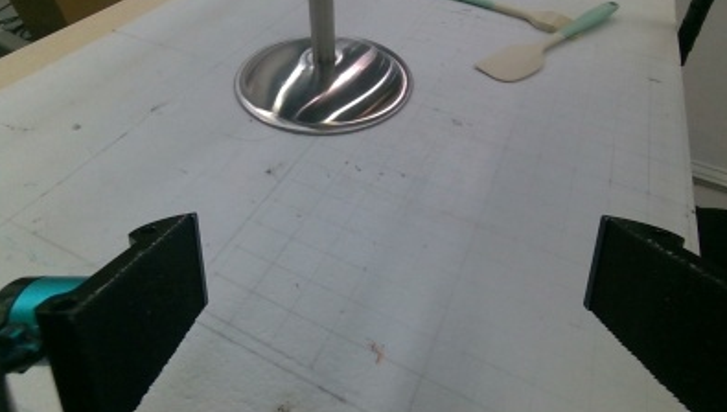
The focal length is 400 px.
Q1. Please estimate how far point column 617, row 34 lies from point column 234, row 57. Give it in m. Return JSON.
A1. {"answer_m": 0.381}

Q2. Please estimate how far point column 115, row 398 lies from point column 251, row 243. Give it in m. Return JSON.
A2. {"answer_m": 0.166}

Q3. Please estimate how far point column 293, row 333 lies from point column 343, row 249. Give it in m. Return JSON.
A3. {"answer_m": 0.055}

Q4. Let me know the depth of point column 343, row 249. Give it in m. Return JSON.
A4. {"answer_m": 0.228}

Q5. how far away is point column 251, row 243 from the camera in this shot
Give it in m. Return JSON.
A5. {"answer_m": 0.227}

